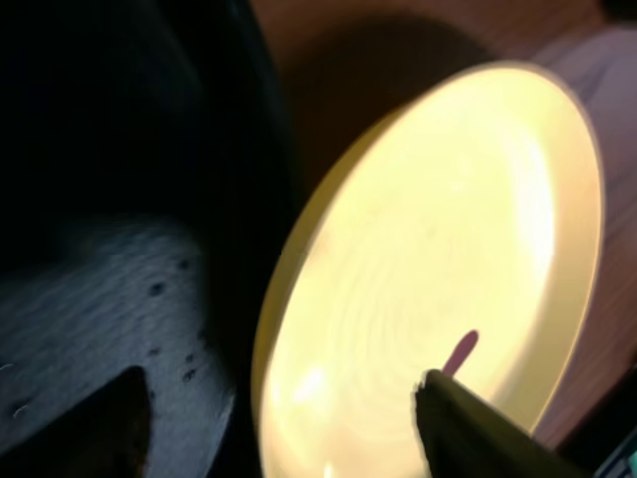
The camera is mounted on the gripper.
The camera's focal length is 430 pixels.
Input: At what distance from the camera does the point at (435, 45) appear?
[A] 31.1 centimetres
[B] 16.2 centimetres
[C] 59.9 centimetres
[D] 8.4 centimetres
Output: B
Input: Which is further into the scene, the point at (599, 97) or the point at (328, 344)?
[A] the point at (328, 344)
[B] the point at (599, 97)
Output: B
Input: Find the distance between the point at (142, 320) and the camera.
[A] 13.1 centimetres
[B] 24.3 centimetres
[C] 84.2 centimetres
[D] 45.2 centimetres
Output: A
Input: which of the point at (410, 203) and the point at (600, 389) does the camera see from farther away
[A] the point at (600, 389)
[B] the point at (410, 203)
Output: A
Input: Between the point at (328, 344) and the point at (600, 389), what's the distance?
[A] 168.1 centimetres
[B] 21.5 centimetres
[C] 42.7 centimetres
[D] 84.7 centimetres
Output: B
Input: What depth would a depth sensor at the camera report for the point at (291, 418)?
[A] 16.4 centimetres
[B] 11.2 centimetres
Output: A
